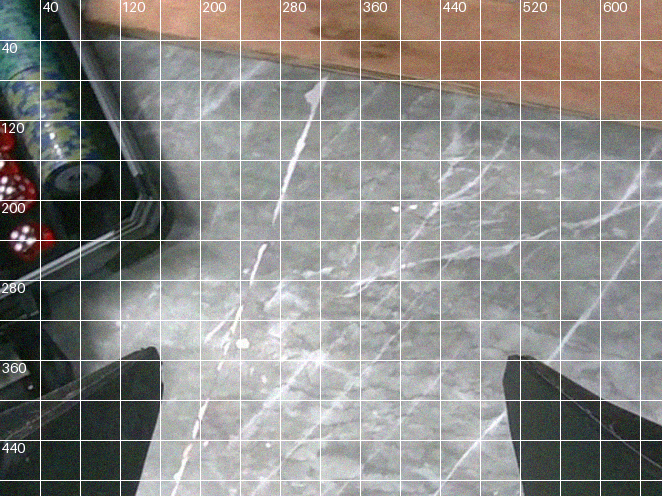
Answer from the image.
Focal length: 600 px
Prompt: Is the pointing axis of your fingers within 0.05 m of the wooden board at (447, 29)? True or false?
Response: False

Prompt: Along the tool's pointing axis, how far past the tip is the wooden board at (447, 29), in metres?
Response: 0.281

